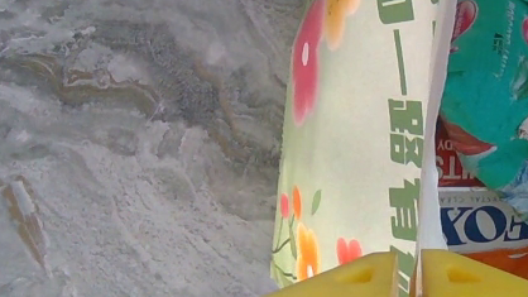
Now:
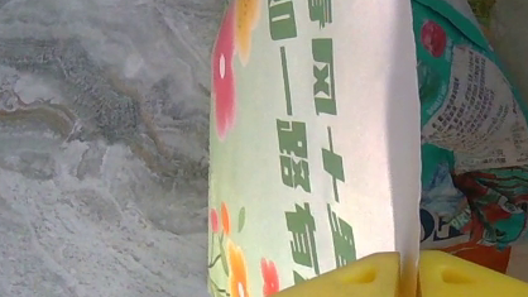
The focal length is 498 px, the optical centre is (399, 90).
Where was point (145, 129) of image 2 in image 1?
[222, 115]
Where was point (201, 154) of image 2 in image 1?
[272, 143]
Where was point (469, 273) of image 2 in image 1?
on the gripper
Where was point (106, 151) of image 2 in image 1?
[185, 132]
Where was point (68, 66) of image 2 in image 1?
[157, 49]
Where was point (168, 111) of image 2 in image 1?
[244, 99]
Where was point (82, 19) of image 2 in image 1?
[172, 6]
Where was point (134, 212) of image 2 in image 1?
[207, 195]
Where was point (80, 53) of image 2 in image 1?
[168, 38]
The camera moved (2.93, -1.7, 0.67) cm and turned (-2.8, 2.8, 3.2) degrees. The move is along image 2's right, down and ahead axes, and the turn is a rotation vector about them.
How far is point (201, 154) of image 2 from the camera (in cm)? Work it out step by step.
Same point in image 1: (272, 143)
Lens distortion: small
Without the rotation = (272, 143) rotated by (2.8, -2.8, -3.2) degrees = (249, 127)
Shift in x = 249 - 201 = 48 px
Pixels from centre = 249 - 399 = -150 px
Depth = (focal length * move right - pixels from centre * move ahead) / shift = (498 * 2.93 - (-150) * 0.67) / 48 = (1459.14 - (-100.5)) / 48 = 1559.64 / 48 = 32.5 cm
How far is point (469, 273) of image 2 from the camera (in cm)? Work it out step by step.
Same point in image 1: it moves with the camera, so can't triangulate
Estimated depth ≈ 7.9 cm
